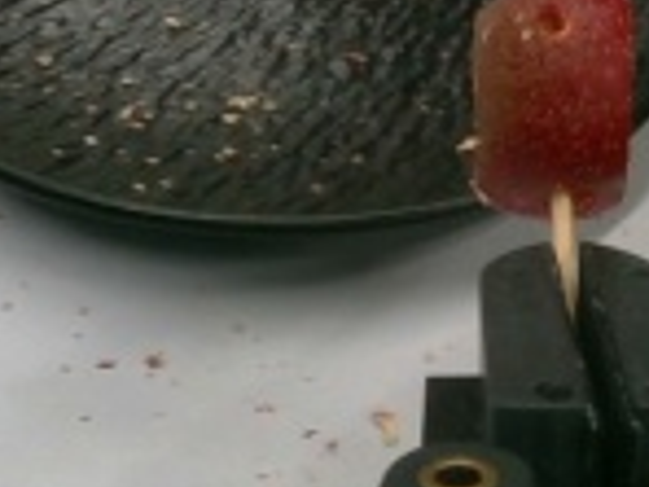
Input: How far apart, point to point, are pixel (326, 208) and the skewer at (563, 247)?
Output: About 86mm
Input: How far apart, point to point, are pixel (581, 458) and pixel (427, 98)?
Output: About 162mm
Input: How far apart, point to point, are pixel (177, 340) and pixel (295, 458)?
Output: About 36mm
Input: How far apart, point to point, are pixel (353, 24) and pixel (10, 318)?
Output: About 116mm
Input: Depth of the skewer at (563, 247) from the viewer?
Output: About 104mm
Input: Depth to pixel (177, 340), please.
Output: About 191mm
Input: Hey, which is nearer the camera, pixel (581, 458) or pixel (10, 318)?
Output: Pixel (581, 458)
